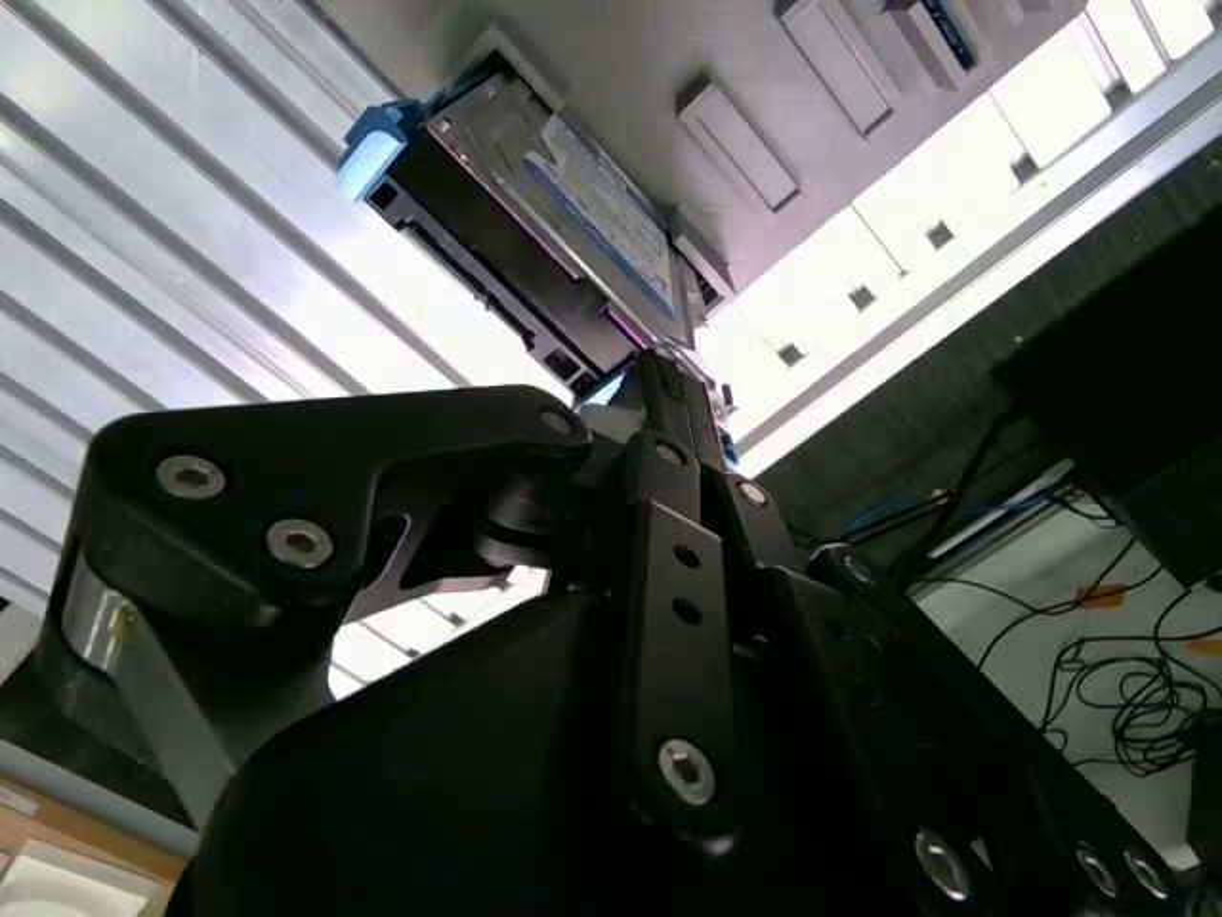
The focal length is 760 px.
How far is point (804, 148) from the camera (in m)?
0.293
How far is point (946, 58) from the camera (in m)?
0.256
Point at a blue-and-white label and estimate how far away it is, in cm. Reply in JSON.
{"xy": [583, 182], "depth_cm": 22.8}
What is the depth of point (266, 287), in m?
0.334
